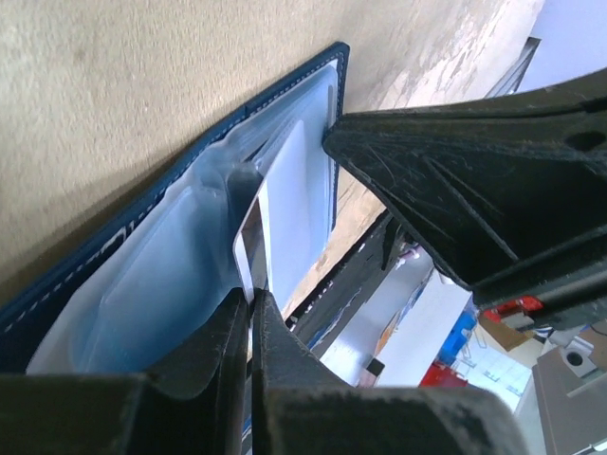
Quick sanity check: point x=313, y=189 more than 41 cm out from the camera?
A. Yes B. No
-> B. No
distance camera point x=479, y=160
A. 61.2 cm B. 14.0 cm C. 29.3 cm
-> B. 14.0 cm
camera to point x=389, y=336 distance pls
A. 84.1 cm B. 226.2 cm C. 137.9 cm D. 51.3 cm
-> A. 84.1 cm
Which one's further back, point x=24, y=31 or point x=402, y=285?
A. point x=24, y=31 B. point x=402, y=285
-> B. point x=402, y=285
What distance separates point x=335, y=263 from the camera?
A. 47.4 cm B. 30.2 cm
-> B. 30.2 cm
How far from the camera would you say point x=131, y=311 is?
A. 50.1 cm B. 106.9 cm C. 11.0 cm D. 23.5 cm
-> C. 11.0 cm
